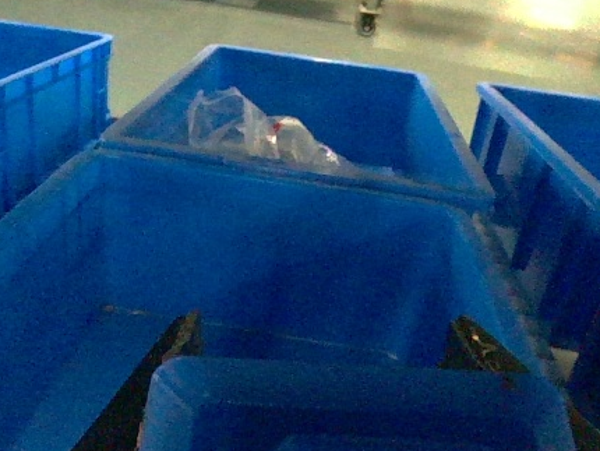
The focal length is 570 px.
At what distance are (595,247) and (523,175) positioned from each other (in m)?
0.192

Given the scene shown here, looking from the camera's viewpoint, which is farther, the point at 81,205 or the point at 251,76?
the point at 251,76

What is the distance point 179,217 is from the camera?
485 millimetres

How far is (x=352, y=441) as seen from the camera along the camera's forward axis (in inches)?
2.40

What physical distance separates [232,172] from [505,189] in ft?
1.387

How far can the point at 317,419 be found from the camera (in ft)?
0.205

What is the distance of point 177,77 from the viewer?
28.23 inches

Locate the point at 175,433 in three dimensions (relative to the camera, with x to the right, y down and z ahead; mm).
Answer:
(-15, 25, 68)

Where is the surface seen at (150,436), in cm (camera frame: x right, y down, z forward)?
(-1.8, 2.5, 6.5)

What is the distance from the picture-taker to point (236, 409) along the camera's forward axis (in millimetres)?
65

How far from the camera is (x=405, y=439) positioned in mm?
63

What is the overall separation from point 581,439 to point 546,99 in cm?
91.3

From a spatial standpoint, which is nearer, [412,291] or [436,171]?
[412,291]

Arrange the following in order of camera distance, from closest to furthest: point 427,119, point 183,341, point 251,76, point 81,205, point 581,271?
point 183,341
point 81,205
point 581,271
point 427,119
point 251,76

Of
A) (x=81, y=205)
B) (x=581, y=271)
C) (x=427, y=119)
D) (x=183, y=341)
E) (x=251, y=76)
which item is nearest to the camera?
(x=183, y=341)

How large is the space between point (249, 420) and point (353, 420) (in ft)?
0.039

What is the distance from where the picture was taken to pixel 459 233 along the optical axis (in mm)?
432

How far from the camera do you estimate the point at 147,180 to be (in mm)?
472

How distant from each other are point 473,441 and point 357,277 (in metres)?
0.423

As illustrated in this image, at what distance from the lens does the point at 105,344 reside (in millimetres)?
487

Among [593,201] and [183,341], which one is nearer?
[183,341]

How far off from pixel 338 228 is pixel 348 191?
3.3 cm

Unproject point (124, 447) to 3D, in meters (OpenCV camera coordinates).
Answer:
(-0.020, 0.026, 0.065)
